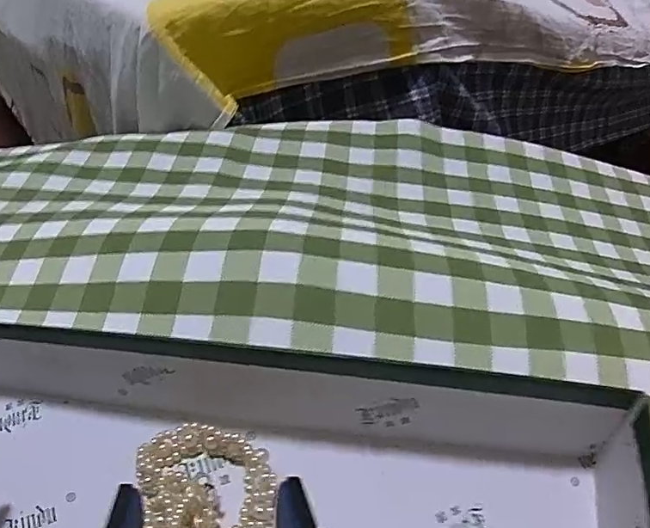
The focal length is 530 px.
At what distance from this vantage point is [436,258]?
21.0 cm

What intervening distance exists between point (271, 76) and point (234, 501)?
1.027 ft

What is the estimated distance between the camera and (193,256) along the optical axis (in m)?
0.203

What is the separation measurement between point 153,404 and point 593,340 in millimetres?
162

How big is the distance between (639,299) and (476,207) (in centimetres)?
10.5

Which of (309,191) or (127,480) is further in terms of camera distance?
(309,191)

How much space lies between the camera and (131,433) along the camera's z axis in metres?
0.152

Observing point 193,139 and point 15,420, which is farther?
point 193,139

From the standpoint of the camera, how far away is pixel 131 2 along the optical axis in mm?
337

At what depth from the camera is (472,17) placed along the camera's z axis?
1.523ft

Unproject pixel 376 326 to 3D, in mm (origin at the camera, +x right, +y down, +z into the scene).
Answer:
(18, 21, 184)

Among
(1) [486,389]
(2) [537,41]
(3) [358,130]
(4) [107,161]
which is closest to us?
(1) [486,389]

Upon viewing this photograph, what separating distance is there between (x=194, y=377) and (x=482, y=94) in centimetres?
47.2

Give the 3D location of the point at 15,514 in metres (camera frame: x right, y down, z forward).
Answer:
(-0.093, 0.075, 0.127)

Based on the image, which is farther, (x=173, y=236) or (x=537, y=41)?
(x=537, y=41)

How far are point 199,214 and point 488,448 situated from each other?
0.514ft

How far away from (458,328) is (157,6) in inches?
11.43

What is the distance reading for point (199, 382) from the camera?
5.79 inches

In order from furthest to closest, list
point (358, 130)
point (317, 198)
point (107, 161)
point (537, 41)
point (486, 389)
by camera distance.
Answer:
point (537, 41) → point (358, 130) → point (107, 161) → point (317, 198) → point (486, 389)

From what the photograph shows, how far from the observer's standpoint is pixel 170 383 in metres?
0.148

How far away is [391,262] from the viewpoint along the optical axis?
20.4 centimetres

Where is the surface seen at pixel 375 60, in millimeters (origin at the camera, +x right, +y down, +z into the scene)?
(48, -169, 415)

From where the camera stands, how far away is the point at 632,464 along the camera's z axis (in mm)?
128
